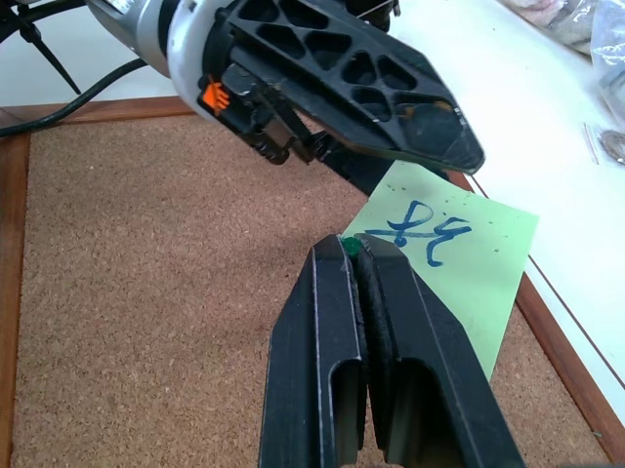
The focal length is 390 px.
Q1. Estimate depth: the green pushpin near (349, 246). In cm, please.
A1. From the look of it, the green pushpin near (349, 246) is 8.7 cm from the camera.

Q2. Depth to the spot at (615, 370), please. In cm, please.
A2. The spot at (615, 370) sits 22.3 cm from the camera.

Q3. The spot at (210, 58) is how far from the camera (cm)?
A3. Measured from the camera, the spot at (210, 58) is 13.1 cm away.

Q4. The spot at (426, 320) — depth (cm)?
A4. The spot at (426, 320) has a depth from the camera of 6.5 cm.

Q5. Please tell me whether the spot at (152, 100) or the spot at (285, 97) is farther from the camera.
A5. Between the spot at (152, 100) and the spot at (285, 97), the one lying at greater depth is the spot at (152, 100).

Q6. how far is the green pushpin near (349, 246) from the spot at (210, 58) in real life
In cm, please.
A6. Measured point to point, the spot at (210, 58) and the green pushpin near (349, 246) are 8.7 cm apart.

